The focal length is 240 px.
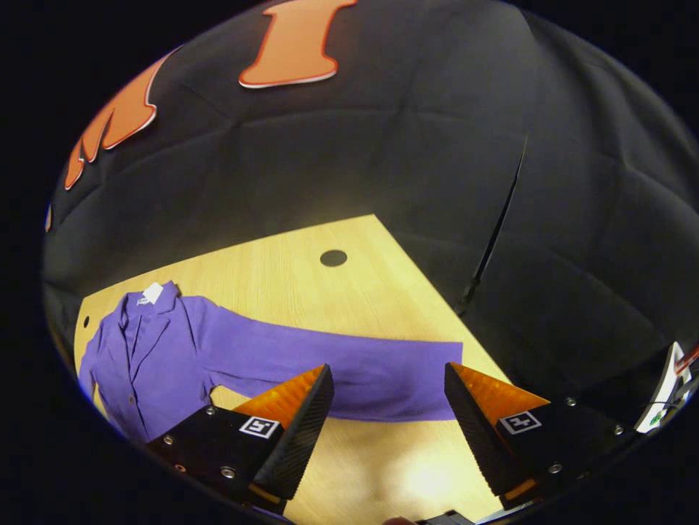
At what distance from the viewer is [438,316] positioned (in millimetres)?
323

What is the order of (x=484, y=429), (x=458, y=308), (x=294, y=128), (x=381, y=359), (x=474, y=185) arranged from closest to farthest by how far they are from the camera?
1. (x=484, y=429)
2. (x=381, y=359)
3. (x=294, y=128)
4. (x=474, y=185)
5. (x=458, y=308)

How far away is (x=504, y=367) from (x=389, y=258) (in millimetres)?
880

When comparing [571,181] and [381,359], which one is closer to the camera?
[381,359]

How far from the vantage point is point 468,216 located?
59.5 cm

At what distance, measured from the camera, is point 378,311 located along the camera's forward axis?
34.0cm

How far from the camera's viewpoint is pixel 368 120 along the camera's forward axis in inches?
14.44

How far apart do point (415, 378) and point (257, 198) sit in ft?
1.508

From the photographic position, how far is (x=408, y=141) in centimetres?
41.8

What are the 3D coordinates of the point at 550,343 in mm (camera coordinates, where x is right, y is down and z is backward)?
(714, 336, -556)

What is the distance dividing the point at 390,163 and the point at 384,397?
483mm

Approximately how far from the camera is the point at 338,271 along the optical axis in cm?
42.3

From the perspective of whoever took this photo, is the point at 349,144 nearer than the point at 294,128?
No

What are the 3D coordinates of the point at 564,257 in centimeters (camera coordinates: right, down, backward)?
(62.3, -2.3, -46.6)

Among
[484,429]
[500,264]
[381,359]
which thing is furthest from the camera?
[500,264]

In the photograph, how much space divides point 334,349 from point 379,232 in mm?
332

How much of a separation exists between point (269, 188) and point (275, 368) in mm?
373

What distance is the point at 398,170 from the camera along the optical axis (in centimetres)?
47.5

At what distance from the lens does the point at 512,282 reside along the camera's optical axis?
0.659 metres

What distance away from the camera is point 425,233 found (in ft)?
2.047

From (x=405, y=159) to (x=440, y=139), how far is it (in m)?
0.098

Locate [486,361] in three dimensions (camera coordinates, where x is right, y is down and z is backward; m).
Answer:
(0.180, 0.153, -0.249)

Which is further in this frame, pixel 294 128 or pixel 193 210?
pixel 193 210
